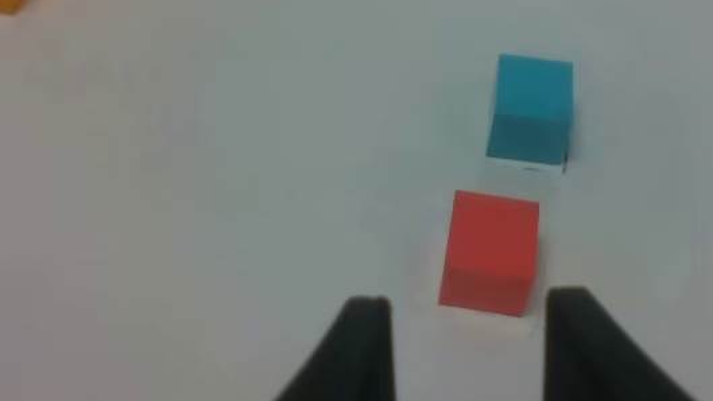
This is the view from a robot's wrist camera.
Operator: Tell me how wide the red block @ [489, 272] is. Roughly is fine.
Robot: 4 centimetres
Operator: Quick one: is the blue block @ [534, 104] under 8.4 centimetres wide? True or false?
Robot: True
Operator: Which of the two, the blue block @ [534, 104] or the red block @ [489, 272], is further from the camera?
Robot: The blue block
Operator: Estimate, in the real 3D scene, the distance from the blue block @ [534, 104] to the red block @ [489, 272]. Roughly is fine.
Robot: 10 centimetres
